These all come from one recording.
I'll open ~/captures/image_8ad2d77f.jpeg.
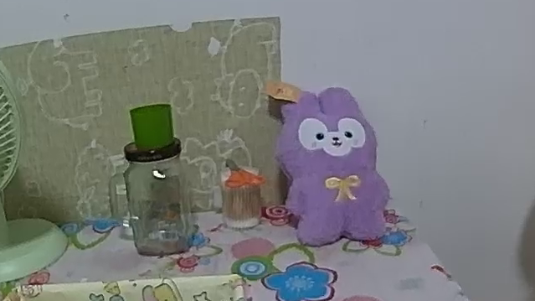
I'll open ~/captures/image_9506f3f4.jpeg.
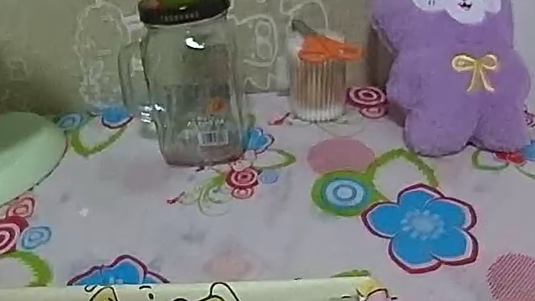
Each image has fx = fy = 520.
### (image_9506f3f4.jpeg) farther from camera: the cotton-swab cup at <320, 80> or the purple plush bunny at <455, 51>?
cotton-swab cup

